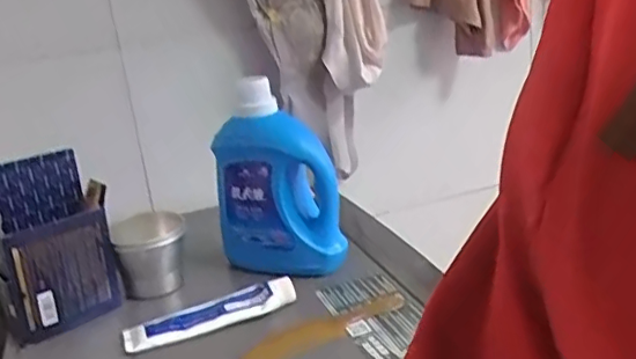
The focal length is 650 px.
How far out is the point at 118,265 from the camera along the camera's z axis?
803 mm

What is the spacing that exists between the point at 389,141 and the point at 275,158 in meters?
0.418

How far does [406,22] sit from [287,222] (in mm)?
464

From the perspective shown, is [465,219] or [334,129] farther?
[465,219]

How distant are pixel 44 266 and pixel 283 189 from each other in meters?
0.292

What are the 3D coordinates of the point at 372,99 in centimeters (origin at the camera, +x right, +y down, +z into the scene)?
(9.4, -13.8, 112.0)

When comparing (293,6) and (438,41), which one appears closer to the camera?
(293,6)

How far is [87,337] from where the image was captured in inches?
30.43

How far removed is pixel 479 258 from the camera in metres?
0.375

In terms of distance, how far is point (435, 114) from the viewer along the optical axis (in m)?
1.211

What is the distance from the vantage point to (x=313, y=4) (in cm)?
103.6

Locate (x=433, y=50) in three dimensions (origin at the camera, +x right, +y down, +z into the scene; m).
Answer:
(0.206, -0.230, 1.166)

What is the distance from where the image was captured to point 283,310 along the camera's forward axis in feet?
2.540

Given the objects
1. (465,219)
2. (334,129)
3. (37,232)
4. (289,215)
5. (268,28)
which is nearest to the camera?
(37,232)

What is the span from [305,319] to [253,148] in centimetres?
21.3

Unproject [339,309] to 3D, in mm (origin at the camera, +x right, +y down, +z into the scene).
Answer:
(25, 155, 777)

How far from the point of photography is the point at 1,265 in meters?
0.713

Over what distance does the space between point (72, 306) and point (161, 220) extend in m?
0.151

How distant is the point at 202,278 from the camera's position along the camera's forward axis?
87.5 cm

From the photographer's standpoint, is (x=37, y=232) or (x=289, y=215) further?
(x=289, y=215)

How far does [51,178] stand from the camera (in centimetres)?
77.7

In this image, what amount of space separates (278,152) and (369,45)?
0.358 m

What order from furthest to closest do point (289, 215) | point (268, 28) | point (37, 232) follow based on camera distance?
point (268, 28) > point (289, 215) > point (37, 232)
